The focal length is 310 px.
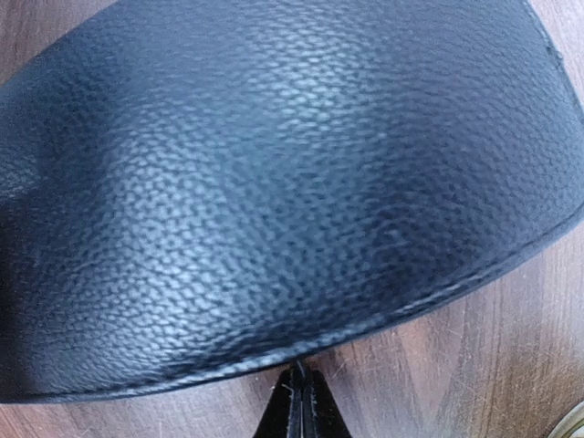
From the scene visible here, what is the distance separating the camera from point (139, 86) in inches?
3.19

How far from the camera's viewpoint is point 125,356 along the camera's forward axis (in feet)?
0.275

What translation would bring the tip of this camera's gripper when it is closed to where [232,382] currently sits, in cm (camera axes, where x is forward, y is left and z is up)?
(0.2, 2.4, -0.2)

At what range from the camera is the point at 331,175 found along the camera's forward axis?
0.083 metres

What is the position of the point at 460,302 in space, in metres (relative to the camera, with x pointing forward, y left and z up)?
(0.094, -0.056, -0.029)

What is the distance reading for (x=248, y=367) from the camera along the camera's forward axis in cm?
8.6

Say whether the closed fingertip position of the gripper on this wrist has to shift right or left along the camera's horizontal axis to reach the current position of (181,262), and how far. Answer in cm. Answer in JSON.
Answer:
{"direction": "left", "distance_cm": 3.4}

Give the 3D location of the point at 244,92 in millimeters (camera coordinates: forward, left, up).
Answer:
(82, 15, 35)

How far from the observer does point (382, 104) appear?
0.083 m

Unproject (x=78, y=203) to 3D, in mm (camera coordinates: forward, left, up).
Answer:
(81, 69, 4)

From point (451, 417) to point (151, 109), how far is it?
0.157 meters

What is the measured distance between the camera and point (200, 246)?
0.273 ft

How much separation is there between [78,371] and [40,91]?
0.103m

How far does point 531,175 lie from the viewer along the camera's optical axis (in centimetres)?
8.4

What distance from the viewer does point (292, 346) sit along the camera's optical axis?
0.086 meters

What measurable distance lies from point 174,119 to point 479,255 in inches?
3.98

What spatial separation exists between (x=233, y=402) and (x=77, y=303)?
0.209 feet

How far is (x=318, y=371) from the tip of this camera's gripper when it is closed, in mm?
11

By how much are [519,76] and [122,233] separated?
0.466 ft

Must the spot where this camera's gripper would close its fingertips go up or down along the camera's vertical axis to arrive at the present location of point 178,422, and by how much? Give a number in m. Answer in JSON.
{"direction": "down", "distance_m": 0.024}

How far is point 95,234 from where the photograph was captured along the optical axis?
0.082m

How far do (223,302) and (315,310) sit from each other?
0.086ft
